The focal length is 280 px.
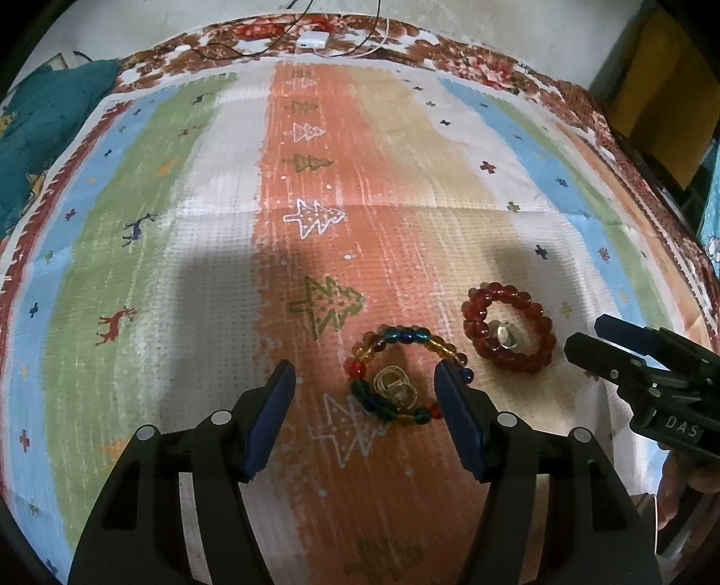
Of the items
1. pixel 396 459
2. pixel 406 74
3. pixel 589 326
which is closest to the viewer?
pixel 396 459

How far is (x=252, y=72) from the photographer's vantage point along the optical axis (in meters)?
0.321

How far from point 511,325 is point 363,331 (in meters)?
0.103

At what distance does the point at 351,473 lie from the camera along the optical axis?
0.374 ft

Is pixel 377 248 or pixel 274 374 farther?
pixel 377 248

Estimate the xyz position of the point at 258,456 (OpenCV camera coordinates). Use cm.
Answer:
(-3.2, 4.8, 7.0)

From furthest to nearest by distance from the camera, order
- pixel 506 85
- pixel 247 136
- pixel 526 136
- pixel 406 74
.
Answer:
pixel 506 85, pixel 406 74, pixel 526 136, pixel 247 136

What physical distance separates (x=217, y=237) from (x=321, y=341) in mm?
101

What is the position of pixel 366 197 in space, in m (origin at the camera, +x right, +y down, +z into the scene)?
(0.001, -0.078, 0.205)

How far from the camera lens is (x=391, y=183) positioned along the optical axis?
0.719 feet

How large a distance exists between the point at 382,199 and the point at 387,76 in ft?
1.161

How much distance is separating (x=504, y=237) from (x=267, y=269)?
0.619 ft

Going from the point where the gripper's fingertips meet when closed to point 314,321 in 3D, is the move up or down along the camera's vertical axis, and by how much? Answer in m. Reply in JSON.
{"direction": "up", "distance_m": 0.022}

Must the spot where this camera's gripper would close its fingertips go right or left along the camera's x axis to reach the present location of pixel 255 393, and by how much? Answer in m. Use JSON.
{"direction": "left", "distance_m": 0.038}

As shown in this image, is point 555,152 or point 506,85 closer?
point 555,152

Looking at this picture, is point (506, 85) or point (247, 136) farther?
point (506, 85)

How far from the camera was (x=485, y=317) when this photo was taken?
170mm

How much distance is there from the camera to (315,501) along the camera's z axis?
10.4 cm

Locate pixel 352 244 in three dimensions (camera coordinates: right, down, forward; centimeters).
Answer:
(-0.8, -3.5, 18.0)

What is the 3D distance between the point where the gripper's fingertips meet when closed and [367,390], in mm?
14

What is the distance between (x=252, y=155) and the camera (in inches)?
8.28

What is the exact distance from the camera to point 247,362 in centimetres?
13.2

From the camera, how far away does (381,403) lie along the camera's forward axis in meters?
0.134

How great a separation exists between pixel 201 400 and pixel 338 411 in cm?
7.2

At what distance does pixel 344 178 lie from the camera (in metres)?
0.212

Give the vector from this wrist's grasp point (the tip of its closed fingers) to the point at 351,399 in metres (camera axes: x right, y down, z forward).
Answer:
(-0.007, 0.017, 0.003)

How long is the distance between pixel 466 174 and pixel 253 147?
0.211 m
